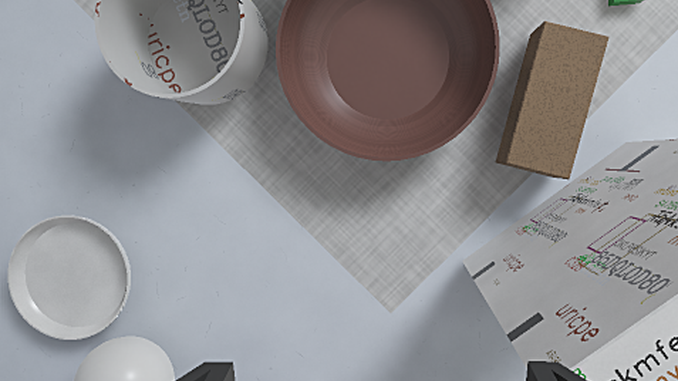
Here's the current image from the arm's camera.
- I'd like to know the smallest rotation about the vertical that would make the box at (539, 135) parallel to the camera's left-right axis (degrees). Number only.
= 76
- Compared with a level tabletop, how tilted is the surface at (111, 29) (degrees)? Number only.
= 89
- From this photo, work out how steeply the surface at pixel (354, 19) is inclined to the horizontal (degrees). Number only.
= 0
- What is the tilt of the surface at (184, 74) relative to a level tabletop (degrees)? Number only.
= 0
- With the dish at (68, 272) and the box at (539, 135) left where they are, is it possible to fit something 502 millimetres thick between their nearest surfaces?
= no
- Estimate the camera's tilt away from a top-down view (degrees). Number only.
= 7
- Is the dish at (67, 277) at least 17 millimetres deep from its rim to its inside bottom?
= no
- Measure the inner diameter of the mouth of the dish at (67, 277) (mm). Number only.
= 90
